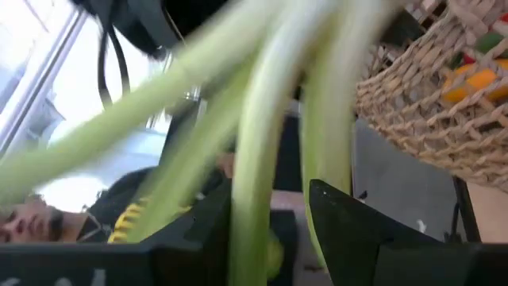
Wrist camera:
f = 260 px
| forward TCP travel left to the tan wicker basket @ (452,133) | 148 mm |
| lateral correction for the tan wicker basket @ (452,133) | right |
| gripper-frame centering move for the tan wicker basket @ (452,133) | right by 192 mm; down by 24 mm |
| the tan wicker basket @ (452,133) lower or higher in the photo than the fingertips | higher |
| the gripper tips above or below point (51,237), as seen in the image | above |
